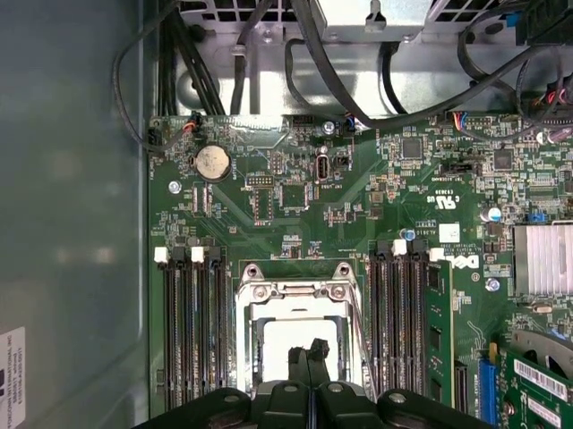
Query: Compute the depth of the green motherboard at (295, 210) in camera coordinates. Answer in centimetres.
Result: 21.9 centimetres
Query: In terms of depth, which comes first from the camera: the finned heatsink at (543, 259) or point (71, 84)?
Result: point (71, 84)
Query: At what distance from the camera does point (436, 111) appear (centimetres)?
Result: 21.3 centimetres
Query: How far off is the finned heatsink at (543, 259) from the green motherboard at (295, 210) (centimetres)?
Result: 15.2 centimetres
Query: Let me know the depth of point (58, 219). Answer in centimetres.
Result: 13.2 centimetres
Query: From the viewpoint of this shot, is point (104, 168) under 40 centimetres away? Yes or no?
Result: yes
